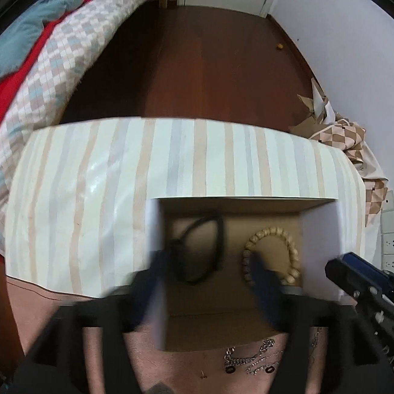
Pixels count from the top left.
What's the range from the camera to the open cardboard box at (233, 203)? Approx. 6.0 in
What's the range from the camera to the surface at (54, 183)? Approx. 7.4 in
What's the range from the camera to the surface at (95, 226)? Approx. 7.2 in
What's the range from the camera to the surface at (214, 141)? Approx. 8.6 in
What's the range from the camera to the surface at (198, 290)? Approx. 7.0 in
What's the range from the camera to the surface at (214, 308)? Approx. 6.9 in
